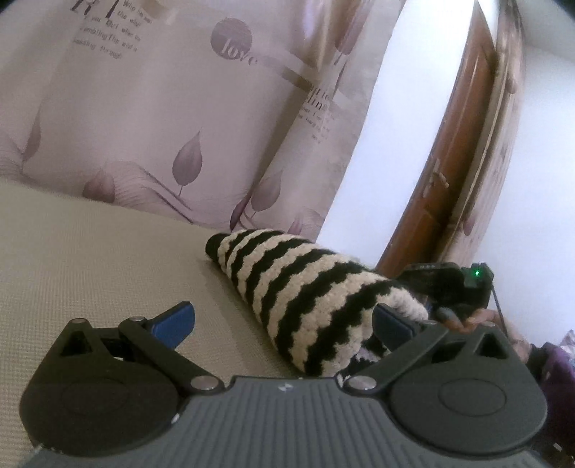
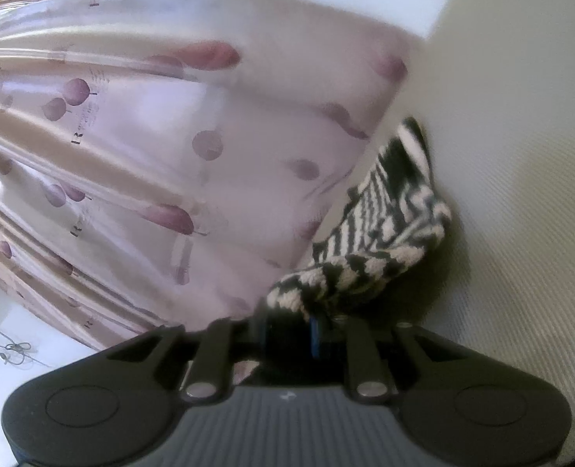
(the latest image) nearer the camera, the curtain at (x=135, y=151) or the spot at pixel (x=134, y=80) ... The spot at pixel (x=134, y=80)
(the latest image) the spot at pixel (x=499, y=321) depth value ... 132 mm
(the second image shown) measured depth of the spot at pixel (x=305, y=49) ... 488 mm
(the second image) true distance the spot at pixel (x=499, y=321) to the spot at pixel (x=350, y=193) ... 406 mm
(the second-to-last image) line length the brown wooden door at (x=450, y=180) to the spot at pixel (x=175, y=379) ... 1330 mm
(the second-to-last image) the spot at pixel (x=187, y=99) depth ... 386 mm
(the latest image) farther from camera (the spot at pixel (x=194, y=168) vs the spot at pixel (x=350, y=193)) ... The spot at pixel (x=194, y=168)
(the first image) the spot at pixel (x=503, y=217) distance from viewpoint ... 1230 mm
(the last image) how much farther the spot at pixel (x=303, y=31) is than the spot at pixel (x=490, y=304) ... 327 mm
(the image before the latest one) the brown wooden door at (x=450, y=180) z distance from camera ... 1082 mm
